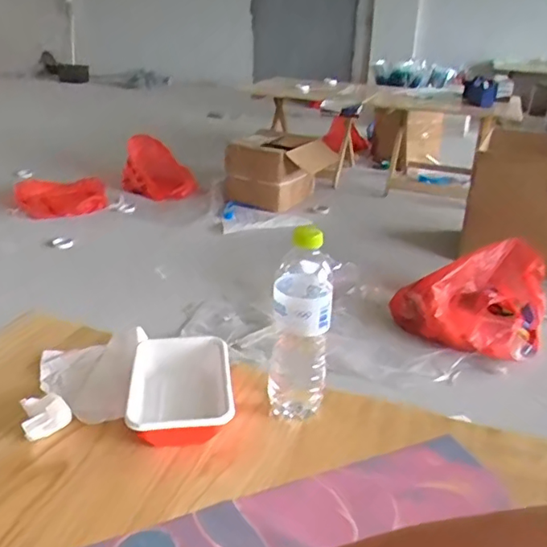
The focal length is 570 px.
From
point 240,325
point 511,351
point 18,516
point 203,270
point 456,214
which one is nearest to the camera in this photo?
point 18,516

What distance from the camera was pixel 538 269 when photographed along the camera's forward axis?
1928 mm

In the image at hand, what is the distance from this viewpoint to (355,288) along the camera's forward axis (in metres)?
2.24

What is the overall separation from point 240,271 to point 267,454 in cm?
144.5

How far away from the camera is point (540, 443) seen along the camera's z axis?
0.70 m

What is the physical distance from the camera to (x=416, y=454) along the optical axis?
65.9 cm

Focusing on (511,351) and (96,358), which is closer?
(96,358)

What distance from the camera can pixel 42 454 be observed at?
633 millimetres

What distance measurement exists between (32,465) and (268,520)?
0.26 metres

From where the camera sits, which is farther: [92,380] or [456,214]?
[456,214]

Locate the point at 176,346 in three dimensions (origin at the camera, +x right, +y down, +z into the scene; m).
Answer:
(-0.136, 0.102, 0.791)

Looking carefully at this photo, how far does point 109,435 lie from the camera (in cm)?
64.9

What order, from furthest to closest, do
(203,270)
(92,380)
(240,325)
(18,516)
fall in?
(203,270), (240,325), (92,380), (18,516)

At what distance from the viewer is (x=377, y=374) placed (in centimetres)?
177.1

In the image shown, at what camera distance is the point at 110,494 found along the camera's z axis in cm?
58.1

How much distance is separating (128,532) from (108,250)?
7.369 ft

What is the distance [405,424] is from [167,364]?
1.084 feet

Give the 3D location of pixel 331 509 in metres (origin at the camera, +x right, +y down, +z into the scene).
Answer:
(0.060, 0.246, 0.588)

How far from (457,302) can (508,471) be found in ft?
4.16

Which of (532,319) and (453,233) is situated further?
(453,233)

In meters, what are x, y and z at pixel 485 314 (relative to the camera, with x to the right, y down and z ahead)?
(0.676, 0.130, 1.803)

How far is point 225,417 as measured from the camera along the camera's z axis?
0.66m
